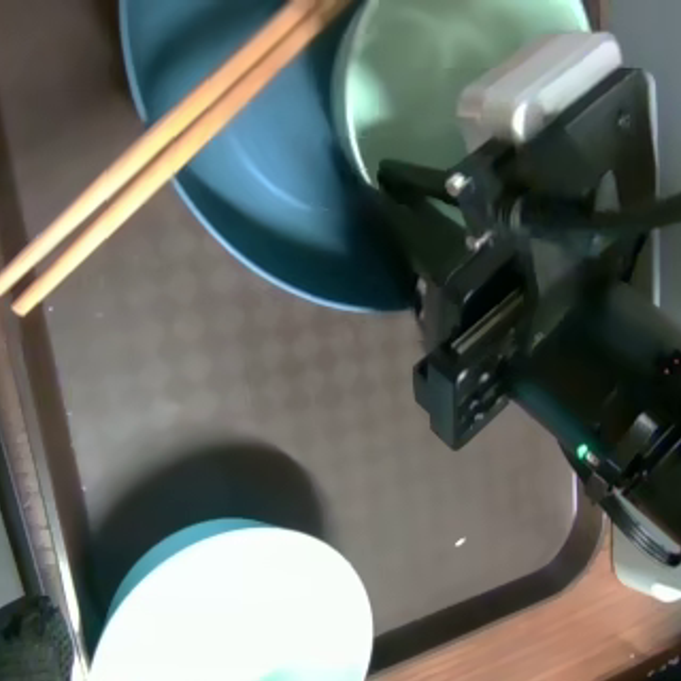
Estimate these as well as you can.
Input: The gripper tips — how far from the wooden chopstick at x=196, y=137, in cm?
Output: roughly 19.1 cm
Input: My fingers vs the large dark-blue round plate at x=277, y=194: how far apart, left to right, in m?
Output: Approximately 0.047 m left.
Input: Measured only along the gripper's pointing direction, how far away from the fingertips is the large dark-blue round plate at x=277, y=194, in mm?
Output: 243 mm from the fingertips.
